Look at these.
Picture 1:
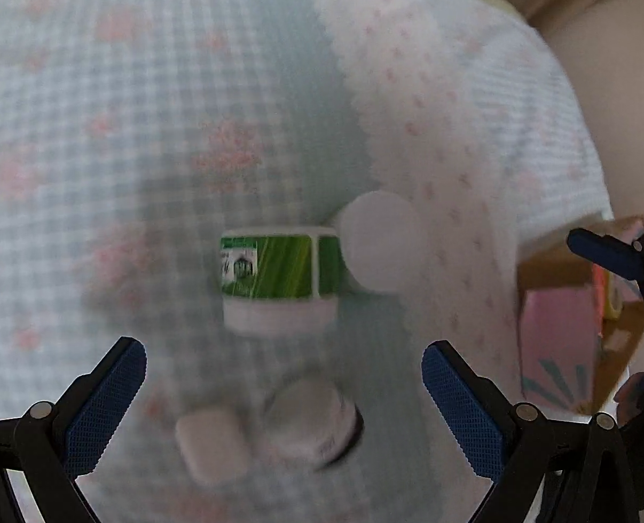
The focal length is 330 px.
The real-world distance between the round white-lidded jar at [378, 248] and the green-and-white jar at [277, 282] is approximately 8.0 cm.
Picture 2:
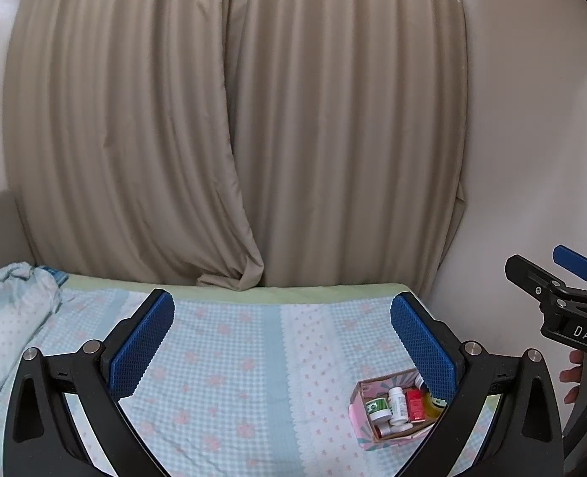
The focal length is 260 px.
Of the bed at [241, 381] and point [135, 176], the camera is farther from point [135, 176].
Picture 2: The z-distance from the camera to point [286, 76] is 69.0 cm.
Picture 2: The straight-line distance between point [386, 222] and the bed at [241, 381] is 78.4 cm.
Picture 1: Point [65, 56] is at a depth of 17.4 cm.
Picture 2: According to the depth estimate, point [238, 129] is 74.4 cm from the camera.
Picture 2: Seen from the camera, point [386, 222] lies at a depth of 98.9 cm.
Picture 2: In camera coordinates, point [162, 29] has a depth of 53.8 cm.
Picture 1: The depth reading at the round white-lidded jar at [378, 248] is 21.2 cm.
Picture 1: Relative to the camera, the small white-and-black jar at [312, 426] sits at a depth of 18.8 cm.
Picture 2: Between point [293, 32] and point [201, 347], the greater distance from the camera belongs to point [201, 347].
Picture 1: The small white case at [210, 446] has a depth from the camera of 18.3 cm.
